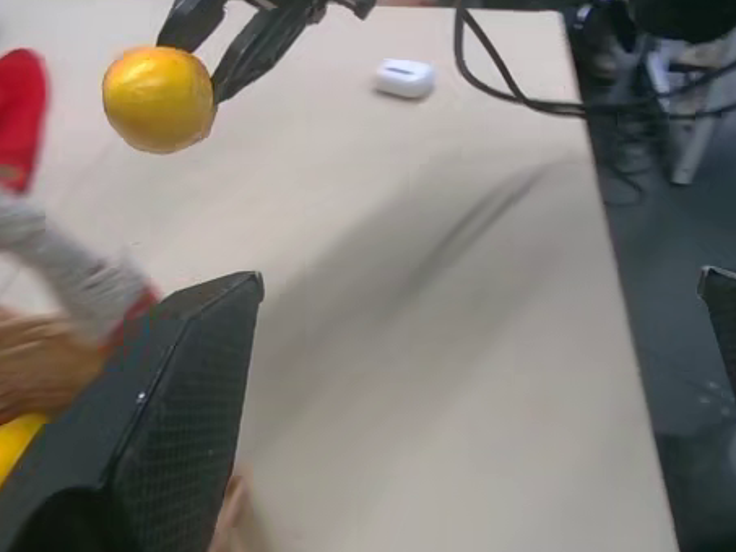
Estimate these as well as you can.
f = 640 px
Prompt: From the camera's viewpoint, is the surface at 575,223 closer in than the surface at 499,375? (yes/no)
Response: No.

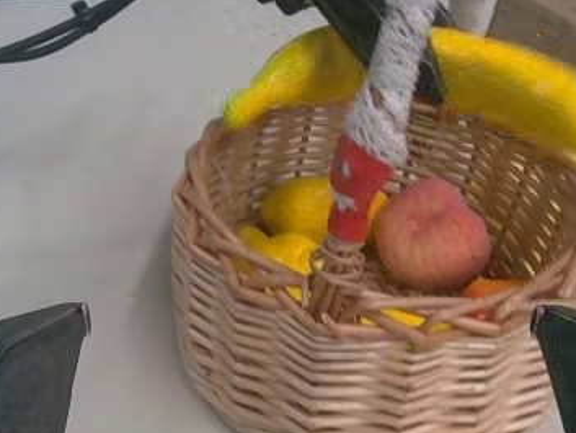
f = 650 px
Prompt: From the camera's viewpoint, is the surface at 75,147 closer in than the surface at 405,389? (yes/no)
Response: No.

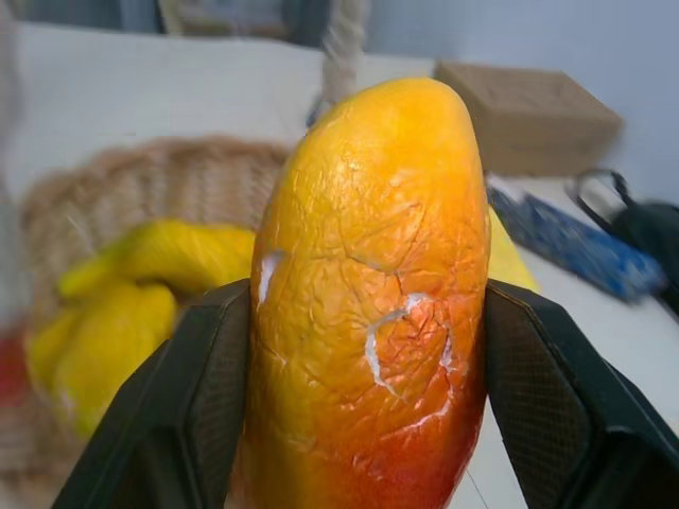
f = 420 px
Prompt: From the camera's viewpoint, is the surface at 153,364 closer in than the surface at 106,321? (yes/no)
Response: Yes.

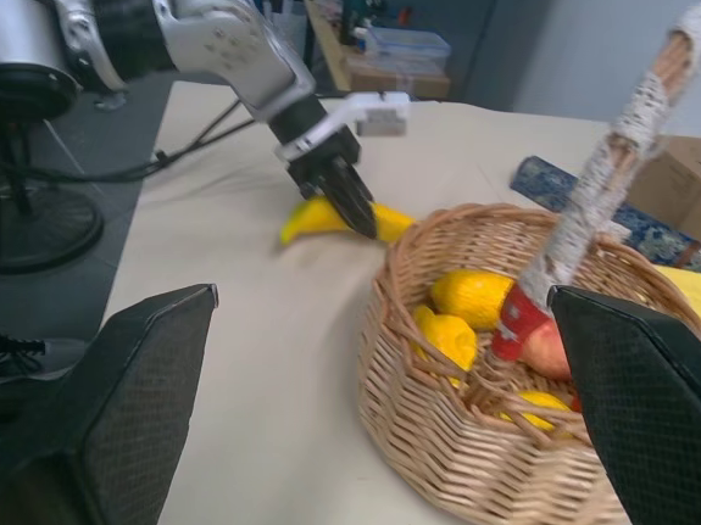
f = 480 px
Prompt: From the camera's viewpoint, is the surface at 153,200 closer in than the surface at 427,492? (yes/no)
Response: No.

